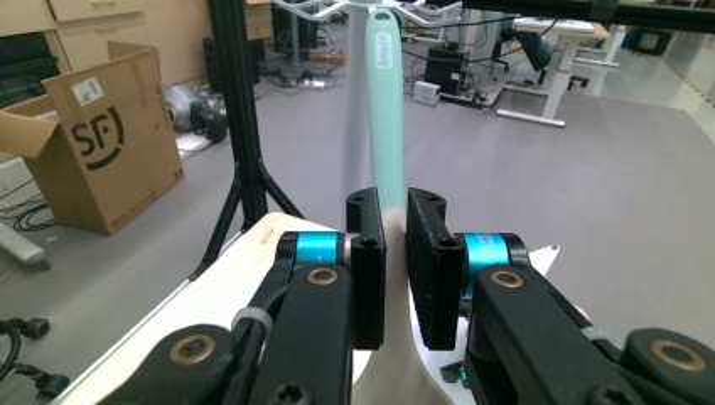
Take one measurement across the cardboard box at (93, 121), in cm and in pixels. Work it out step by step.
True span ≈ 65.0 cm
Edges: (62, 75), (149, 204)
Span in pixels = sqrt((149 - 62)^2 + (204 - 75)^2) = 156 px
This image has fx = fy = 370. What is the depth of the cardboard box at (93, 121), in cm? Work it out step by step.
Distance from the camera = focal length * true span / span in pixels = 370 * 65.0 / 156 = 154.2 cm
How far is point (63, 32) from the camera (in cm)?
203.0
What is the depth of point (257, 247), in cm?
66.2
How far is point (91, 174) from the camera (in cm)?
141.0
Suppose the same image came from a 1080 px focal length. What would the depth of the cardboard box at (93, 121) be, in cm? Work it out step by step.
Distance from the camera = focal length * true span / span in pixels = 1080 * 65.0 / 156 = 450.0 cm
